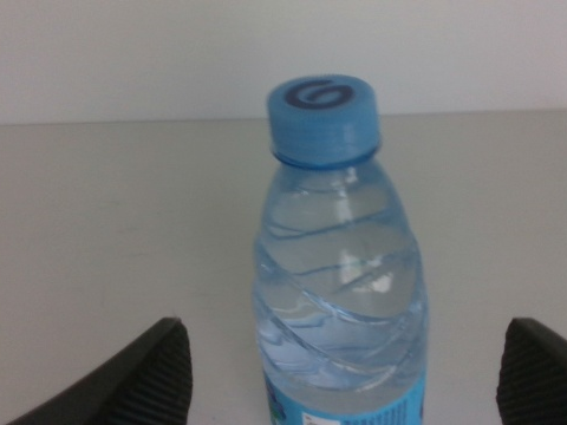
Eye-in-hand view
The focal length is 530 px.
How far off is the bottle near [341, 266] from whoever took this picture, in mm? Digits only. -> 160
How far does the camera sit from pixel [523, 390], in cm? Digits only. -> 10.3
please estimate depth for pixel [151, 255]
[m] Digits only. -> 0.364
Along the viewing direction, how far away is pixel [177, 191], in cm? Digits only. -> 42.8
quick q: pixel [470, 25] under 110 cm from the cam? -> Yes.
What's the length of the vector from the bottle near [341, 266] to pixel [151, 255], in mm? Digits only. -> 230
